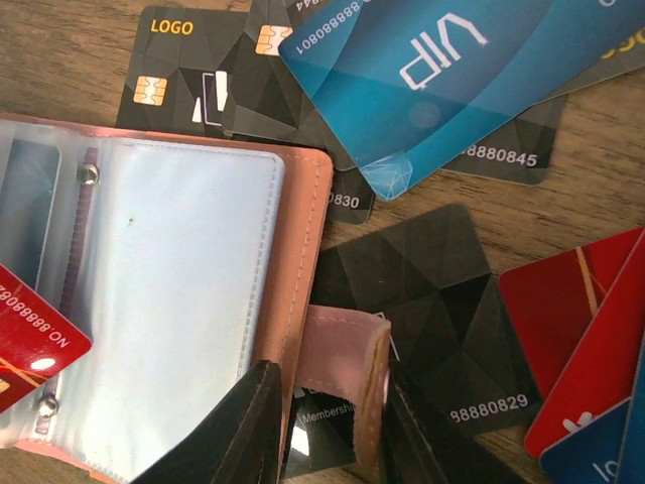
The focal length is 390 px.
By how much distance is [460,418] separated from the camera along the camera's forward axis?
0.094 meters

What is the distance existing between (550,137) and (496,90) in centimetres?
1.7

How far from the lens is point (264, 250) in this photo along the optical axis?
9.8cm

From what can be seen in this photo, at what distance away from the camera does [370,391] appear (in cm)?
8.1

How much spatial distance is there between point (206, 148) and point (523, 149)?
7.9cm

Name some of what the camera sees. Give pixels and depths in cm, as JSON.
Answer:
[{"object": "strap", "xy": [343, 338], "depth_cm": 9.7}]

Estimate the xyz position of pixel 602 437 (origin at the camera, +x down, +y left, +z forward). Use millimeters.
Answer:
(42, -61, 85)

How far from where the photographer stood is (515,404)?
0.090 meters

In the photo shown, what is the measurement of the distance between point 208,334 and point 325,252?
0.121ft

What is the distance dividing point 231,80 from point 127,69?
39 millimetres

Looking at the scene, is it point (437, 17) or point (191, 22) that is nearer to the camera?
point (437, 17)

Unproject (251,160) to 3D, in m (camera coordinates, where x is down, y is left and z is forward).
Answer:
(-0.021, 0.018, 0.101)

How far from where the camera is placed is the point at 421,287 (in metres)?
0.097

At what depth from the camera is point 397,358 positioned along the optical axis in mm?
98

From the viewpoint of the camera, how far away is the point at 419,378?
96 mm

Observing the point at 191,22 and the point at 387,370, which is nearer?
the point at 387,370

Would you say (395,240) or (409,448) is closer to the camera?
(409,448)

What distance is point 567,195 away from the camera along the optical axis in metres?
0.090
